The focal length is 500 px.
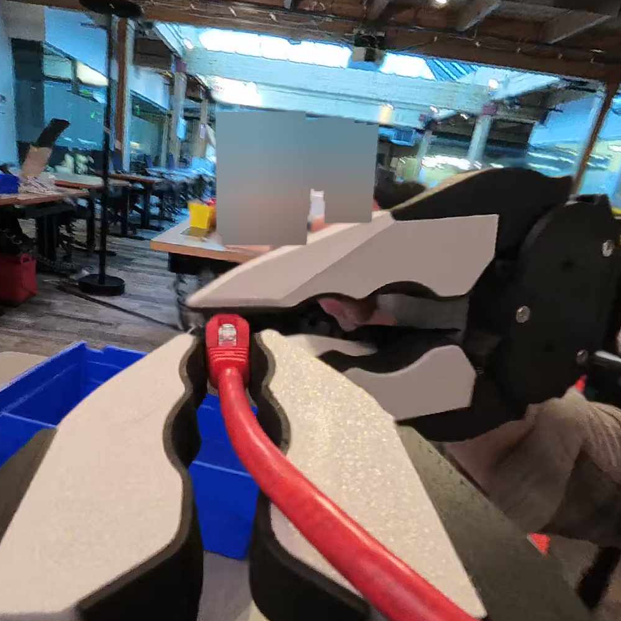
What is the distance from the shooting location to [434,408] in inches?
7.09

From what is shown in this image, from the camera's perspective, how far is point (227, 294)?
0.458 feet

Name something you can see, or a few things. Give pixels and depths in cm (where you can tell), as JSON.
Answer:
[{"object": "blue bin", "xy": [46, 398], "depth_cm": 52.8}, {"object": "red cord", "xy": [368, 546]}]

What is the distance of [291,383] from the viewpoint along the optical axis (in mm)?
105

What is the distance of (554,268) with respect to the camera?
0.189 meters

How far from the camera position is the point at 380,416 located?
0.320ft

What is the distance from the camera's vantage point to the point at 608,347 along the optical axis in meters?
0.213

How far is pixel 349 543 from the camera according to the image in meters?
0.063

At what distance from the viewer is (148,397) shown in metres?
0.096
